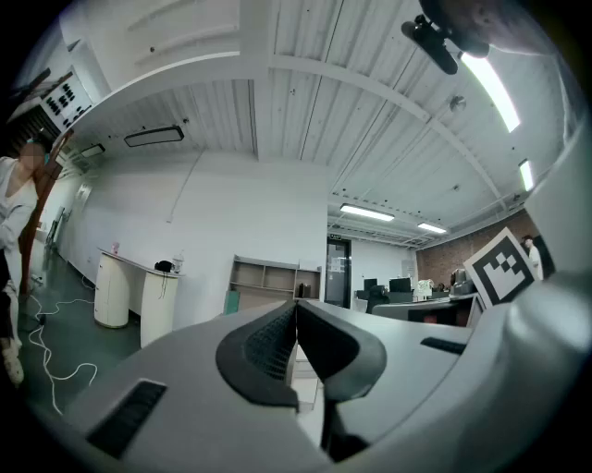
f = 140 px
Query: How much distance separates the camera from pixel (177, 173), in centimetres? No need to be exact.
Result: 158
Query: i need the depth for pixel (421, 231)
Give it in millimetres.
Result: 3770
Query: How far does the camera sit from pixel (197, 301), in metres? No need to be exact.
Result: 1.18
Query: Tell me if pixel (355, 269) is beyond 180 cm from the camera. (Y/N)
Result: Y
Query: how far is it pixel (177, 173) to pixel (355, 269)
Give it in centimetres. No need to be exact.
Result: 507
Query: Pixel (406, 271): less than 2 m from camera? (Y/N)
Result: N
